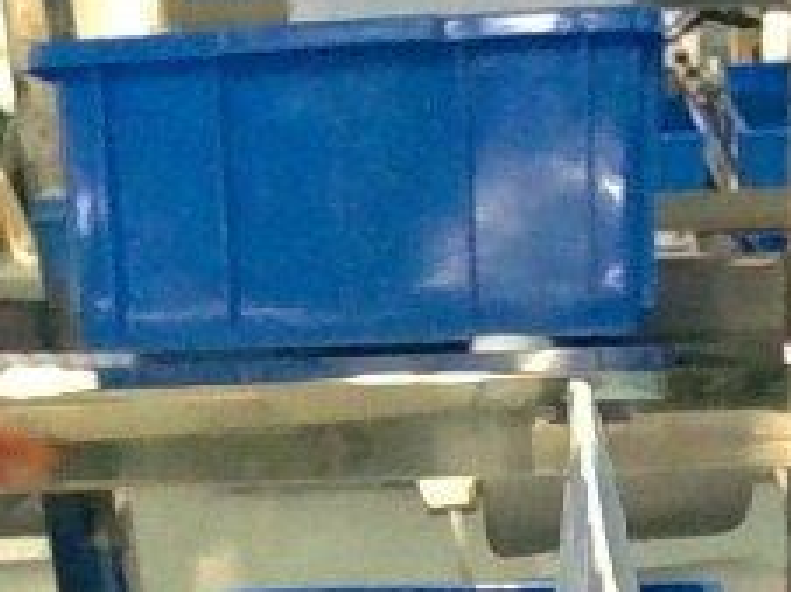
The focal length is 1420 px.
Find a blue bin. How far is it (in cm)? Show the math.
Location: (271, 194)
Opposite edges: (72, 192), (653, 172)
Apparent span = sqrt((653 - 72)^2 + (192 - 172)^2) = 581 px
Actual span: about 32.3 cm
Depth = focal length * actual span / apparent span = 1420 * 32.3 / 581 = 78.9 cm
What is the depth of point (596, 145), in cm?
75.9
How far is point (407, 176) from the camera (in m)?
0.768
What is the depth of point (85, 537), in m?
1.275
